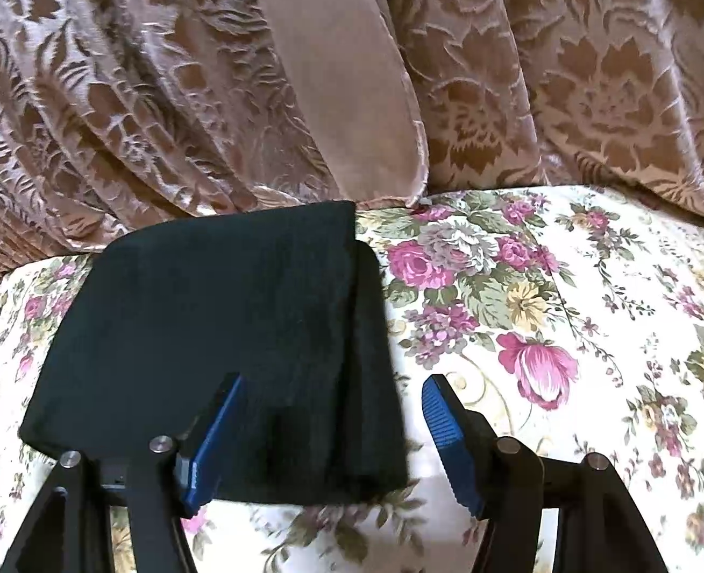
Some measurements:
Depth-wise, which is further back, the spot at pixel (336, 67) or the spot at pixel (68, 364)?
the spot at pixel (336, 67)
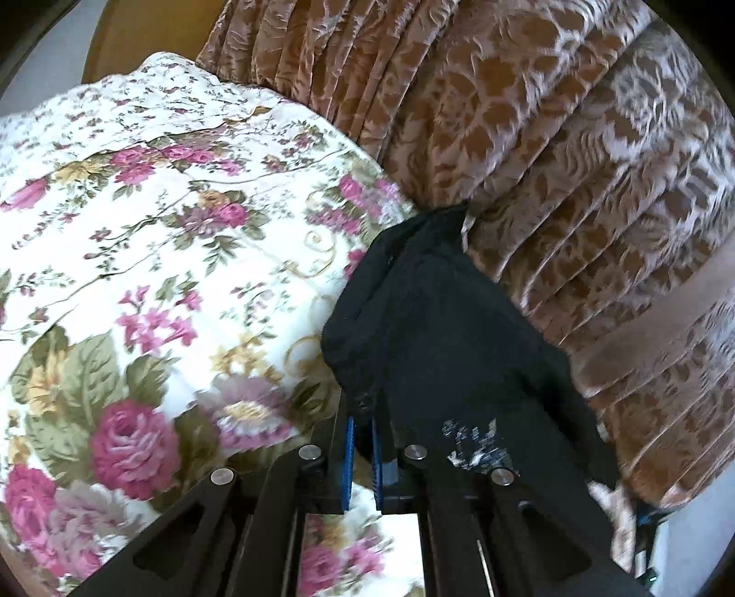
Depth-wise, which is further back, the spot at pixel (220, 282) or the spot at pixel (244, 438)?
the spot at pixel (220, 282)
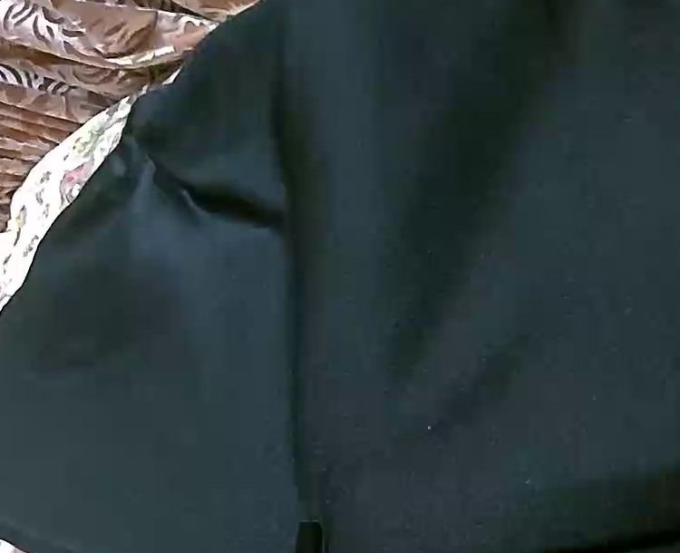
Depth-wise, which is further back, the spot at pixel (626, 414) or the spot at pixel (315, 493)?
the spot at pixel (315, 493)
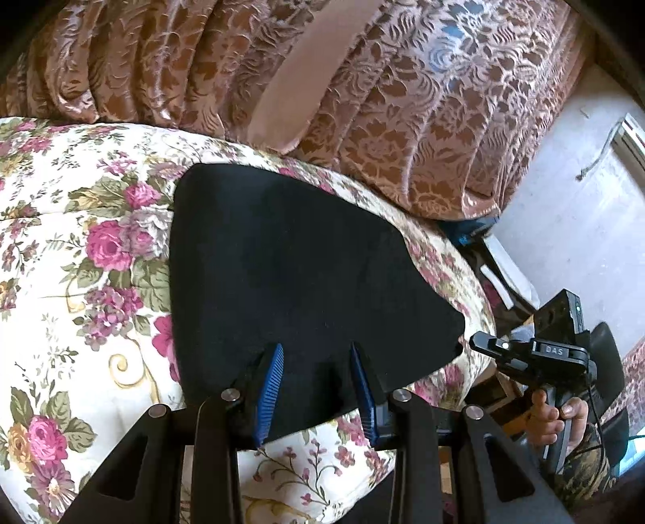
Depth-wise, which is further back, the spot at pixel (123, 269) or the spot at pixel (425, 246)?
the spot at pixel (425, 246)
